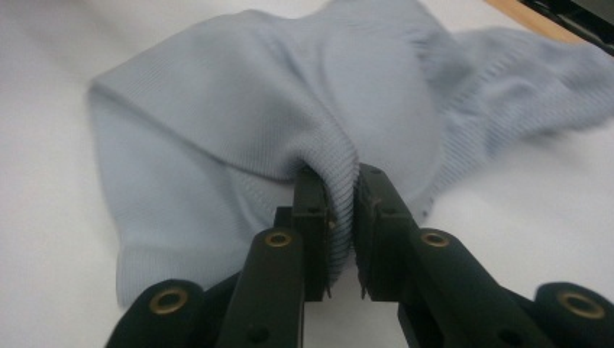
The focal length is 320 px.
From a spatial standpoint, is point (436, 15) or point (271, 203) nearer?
point (271, 203)

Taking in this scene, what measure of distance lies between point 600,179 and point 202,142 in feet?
0.882

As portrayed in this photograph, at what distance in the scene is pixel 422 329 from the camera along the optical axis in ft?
0.208

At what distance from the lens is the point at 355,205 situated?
0.093 meters

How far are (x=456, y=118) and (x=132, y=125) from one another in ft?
0.576

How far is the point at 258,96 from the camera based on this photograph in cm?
13.0

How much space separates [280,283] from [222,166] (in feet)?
0.288

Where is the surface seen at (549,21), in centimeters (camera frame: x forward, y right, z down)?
(36.9, 28.7, -18.0)

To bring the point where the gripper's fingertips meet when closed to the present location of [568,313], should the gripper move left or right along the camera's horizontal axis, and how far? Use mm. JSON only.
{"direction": "right", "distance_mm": 36}

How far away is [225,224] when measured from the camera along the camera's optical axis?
12.6cm

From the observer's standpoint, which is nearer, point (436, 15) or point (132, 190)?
point (132, 190)

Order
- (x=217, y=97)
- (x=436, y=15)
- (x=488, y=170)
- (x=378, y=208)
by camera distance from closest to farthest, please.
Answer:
(x=378, y=208), (x=217, y=97), (x=488, y=170), (x=436, y=15)

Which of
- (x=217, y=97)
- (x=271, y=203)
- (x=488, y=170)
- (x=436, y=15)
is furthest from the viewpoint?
(x=436, y=15)

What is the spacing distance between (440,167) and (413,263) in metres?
0.127

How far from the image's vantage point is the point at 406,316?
7.1 cm

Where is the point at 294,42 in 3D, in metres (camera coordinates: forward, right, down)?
(0.172, -0.006, -0.071)

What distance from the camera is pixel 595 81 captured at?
0.600ft

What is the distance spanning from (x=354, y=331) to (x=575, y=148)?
22.1cm

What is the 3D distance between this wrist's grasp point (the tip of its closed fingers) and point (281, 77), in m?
0.053

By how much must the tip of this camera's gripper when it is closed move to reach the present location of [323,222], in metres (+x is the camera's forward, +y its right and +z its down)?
(-0.035, -0.005, 0.005)

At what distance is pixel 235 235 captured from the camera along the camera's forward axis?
124 millimetres

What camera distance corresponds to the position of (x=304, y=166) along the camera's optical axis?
11.0 cm

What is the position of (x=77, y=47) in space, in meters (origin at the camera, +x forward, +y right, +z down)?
(0.189, -0.138, -0.076)

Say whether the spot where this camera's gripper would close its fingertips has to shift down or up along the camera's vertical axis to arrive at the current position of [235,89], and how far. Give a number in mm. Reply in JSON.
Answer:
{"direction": "up", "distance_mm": 44}

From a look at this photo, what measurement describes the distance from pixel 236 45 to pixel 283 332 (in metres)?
0.137

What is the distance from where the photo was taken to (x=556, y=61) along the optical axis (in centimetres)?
19.3

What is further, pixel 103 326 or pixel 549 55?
pixel 549 55
